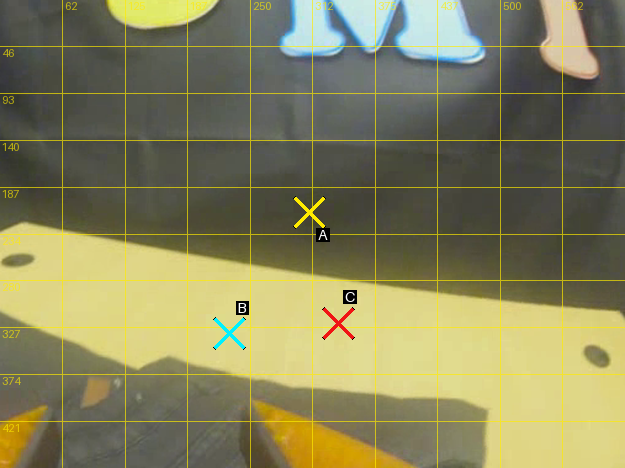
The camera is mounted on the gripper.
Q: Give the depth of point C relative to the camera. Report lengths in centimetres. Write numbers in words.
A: Fifty-one centimetres.
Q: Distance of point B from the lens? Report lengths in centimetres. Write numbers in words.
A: Forty-six centimetres.
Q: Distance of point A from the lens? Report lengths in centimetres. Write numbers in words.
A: Seventy-five centimetres.
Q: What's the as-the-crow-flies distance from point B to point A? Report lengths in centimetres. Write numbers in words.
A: Thirty-five centimetres.
